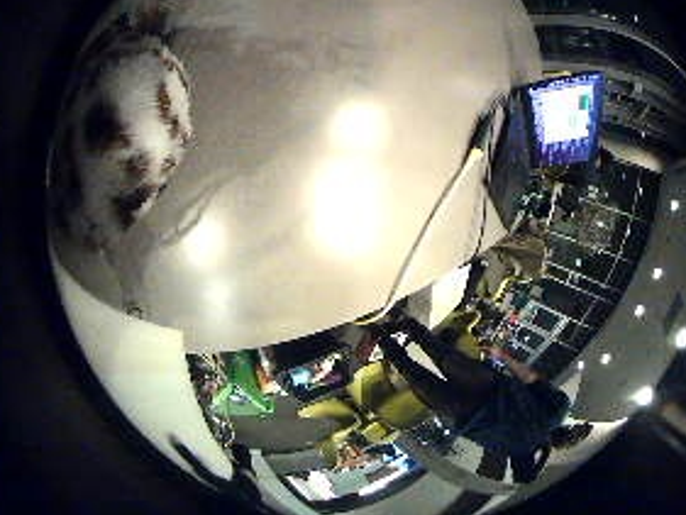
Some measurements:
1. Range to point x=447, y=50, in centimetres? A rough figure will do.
about 9 cm
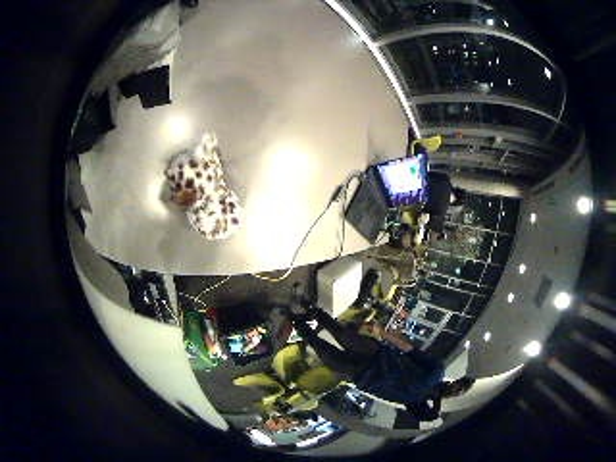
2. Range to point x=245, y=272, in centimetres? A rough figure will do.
about 29 cm
